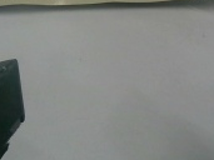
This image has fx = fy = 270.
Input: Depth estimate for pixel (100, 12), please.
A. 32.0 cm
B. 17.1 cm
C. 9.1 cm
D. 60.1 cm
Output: B
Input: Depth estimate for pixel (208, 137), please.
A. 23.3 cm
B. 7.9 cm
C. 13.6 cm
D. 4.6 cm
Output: C
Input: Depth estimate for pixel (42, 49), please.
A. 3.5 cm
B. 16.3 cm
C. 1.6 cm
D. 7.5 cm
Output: B
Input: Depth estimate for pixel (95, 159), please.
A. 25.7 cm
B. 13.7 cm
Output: B
